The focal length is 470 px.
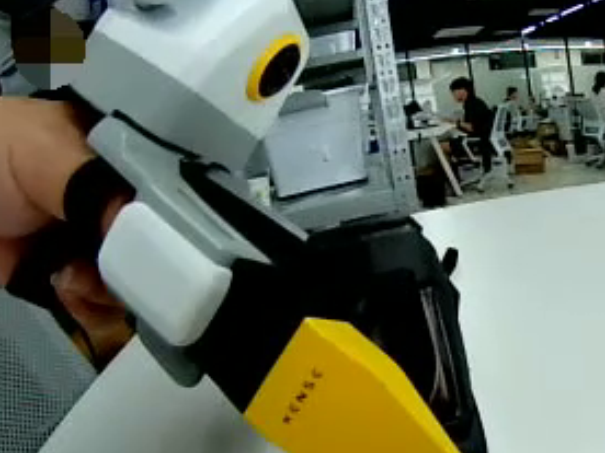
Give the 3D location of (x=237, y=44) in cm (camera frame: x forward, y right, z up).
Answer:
(14.2, -2.4, 5.8)

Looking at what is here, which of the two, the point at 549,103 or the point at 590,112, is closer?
the point at 590,112

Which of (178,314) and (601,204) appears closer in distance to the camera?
(178,314)

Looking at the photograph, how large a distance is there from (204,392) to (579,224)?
0.338m

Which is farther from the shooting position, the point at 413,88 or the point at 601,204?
the point at 413,88

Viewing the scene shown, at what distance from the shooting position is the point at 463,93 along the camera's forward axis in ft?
14.217

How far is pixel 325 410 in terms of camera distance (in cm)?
8.5

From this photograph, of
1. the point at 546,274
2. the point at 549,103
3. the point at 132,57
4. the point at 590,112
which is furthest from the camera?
the point at 549,103

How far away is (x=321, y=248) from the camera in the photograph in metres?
0.137

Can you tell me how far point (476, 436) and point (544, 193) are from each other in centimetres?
48.0

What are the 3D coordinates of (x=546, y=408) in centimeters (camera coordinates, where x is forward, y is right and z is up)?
(14.9, 9.2, -7.0)

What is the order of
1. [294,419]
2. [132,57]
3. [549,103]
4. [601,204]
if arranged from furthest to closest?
1. [549,103]
2. [601,204]
3. [132,57]
4. [294,419]

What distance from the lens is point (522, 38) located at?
5.083 meters

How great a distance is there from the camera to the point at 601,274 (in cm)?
25.0

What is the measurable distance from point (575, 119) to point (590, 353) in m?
5.513

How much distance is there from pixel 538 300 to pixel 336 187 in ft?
3.302

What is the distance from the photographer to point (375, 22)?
3.065ft

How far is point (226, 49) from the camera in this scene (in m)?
0.140

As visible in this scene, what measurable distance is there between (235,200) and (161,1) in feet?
0.247

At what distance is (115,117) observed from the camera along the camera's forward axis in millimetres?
139

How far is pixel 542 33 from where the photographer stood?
16.345 feet

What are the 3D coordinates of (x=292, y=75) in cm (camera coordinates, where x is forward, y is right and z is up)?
(17.6, -0.7, 5.9)

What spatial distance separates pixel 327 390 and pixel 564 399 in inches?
4.77
